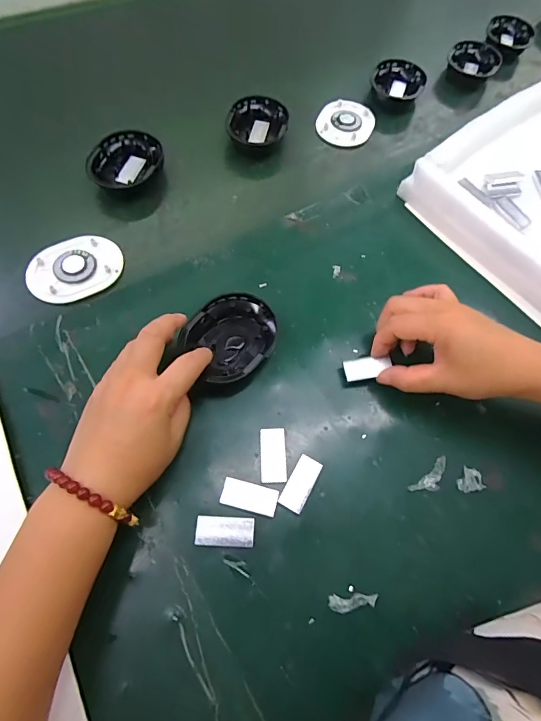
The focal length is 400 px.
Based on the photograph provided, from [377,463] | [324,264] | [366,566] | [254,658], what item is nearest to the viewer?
[254,658]

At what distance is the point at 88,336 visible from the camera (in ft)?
1.18

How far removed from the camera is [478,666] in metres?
0.20

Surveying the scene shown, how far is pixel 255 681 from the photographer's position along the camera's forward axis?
263 mm

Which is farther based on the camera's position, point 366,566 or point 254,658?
point 366,566

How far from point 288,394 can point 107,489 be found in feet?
0.53

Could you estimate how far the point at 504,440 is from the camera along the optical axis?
1.134 feet

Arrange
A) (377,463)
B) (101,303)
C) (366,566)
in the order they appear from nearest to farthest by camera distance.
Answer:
(366,566), (377,463), (101,303)

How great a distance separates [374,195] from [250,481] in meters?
0.35

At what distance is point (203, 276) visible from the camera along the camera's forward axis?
15.48 inches

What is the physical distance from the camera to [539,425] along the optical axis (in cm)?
35.0

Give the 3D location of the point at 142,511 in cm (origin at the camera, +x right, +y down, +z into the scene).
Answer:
(-9.7, 11.4, 30.3)

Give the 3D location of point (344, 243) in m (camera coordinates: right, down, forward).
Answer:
(0.079, -0.126, 0.430)

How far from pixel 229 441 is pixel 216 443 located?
11 mm

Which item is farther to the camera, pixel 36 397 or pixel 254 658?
pixel 36 397

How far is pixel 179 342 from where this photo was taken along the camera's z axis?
1.111 feet

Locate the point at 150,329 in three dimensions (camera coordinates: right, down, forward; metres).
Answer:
(-0.088, -0.023, 0.294)

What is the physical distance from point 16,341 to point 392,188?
16.67 inches

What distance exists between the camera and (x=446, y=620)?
0.28 metres

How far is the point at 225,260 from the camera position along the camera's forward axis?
1.343ft

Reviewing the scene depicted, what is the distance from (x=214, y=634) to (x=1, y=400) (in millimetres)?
244

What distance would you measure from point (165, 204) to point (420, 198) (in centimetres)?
28.3

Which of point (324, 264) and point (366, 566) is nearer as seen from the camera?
point (366, 566)
